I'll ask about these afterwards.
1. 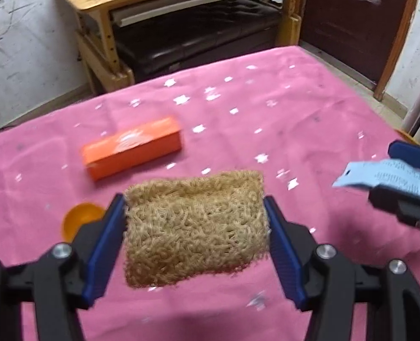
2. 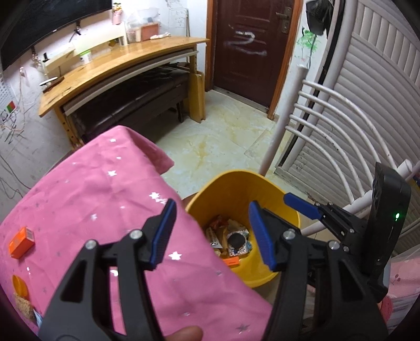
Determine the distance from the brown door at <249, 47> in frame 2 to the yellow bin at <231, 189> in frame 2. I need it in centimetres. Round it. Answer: Estimated: 150 cm.
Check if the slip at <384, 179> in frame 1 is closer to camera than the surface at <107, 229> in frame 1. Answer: nope
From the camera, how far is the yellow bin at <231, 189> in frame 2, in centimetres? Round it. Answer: Around 38 cm.
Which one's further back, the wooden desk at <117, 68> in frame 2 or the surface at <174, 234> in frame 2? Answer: The wooden desk at <117, 68> in frame 2 sits farther back.
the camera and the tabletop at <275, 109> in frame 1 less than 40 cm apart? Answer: yep
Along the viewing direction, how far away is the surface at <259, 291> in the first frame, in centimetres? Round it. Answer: 17 cm or so.
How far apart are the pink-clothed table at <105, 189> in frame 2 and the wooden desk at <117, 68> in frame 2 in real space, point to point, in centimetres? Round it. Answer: Roughly 72 cm in a straight line.
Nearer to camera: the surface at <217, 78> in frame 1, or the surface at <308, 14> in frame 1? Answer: It's the surface at <217, 78> in frame 1.
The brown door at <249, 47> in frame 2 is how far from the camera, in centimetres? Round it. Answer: Close to 122 cm.
